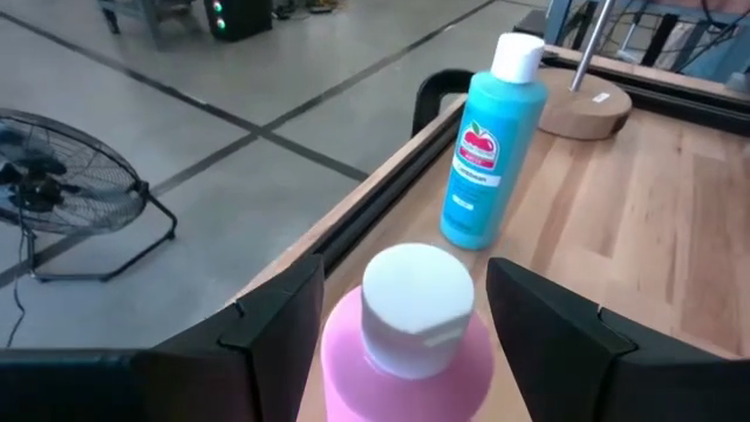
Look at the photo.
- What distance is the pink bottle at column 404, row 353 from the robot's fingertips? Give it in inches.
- 1.0 inches
